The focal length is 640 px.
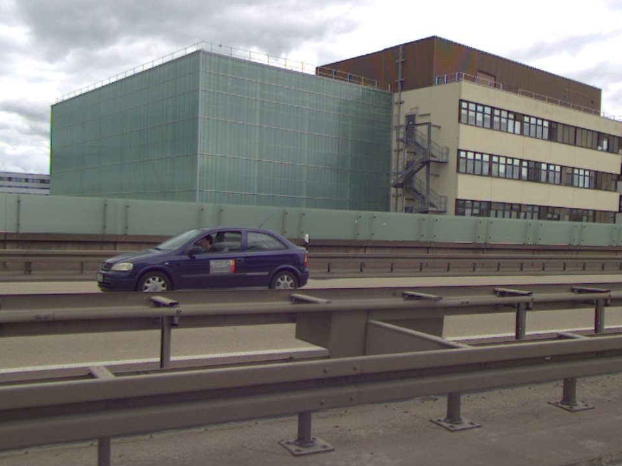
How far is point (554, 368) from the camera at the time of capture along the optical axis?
5023 mm

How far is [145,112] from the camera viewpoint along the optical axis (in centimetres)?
5588

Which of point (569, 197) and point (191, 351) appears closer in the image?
point (191, 351)

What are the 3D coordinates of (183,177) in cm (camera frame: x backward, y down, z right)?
(-5072, -421, -1007)

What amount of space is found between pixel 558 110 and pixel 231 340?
223 feet

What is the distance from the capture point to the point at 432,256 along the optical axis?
23539 millimetres

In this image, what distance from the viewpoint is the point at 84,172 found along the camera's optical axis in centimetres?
6675

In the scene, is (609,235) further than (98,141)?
No

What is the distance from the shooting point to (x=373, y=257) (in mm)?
23763

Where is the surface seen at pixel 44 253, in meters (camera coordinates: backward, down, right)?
(-16.62, 0.51, -6.95)

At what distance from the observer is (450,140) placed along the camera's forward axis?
189 feet

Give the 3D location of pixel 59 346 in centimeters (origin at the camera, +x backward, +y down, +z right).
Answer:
(-654, 112, -259)

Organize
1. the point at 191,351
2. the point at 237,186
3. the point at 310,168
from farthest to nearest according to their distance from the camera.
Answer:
the point at 310,168 > the point at 237,186 > the point at 191,351

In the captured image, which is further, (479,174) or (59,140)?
(59,140)

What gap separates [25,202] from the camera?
17.6 meters

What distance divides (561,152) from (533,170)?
31.0 feet

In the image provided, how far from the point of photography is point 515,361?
4803 mm

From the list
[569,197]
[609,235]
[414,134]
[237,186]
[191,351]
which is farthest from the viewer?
[569,197]

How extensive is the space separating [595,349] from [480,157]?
189 ft

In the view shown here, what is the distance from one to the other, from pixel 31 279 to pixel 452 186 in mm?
46849

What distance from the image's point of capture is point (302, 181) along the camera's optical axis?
56.6m

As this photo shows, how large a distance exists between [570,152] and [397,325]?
67628mm

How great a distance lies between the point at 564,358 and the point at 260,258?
25.7 ft
